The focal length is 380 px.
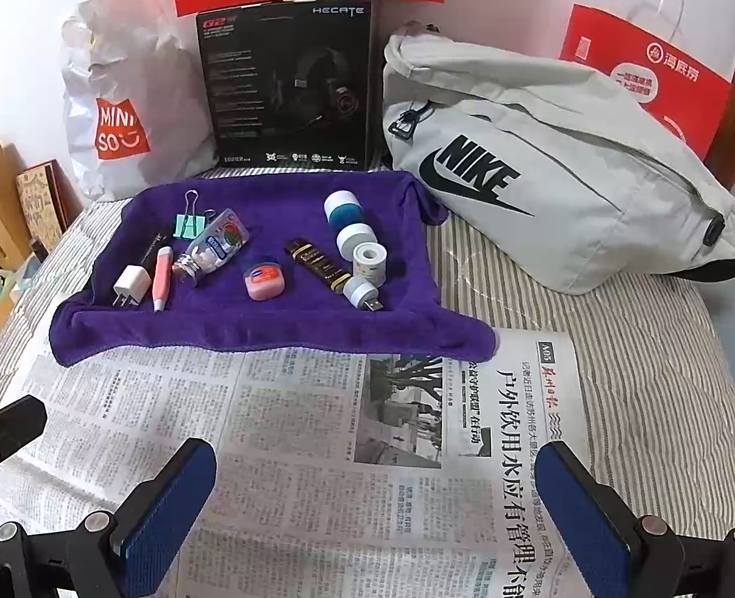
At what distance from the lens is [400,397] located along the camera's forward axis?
0.27 m

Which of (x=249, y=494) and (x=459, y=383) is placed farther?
(x=459, y=383)

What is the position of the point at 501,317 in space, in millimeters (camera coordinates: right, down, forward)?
(120, 15, 321)

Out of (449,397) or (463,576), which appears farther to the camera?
(449,397)

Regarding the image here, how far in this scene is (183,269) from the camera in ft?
1.04

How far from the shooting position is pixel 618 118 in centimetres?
24.5

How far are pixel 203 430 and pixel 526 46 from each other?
1.857 feet

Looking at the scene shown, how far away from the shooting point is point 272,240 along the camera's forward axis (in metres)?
0.38

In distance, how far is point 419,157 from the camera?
0.40 metres

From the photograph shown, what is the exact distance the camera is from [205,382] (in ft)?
0.90

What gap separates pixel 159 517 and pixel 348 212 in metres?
0.32

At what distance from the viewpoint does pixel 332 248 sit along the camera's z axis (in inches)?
14.46

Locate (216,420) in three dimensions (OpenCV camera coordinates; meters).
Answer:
(-0.113, 0.088, 0.252)

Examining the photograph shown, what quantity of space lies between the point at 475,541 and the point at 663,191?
29.7 centimetres

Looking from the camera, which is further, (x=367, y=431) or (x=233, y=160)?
(x=233, y=160)

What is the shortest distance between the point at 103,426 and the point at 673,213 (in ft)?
1.65

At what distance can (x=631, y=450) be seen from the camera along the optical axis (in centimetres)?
23.3

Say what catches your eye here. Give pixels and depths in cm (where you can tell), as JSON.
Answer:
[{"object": "clear pill bottle", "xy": [213, 246]}, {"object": "grey Nike bag", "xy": [551, 176], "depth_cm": 29.0}, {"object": "white charger plug", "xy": [131, 286], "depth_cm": 30.5}, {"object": "blue-white bottle", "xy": [347, 219], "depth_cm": 34.9}, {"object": "purple towel", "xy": [222, 329], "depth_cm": 27.5}, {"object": "pink round tin", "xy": [263, 280], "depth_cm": 31.3}]
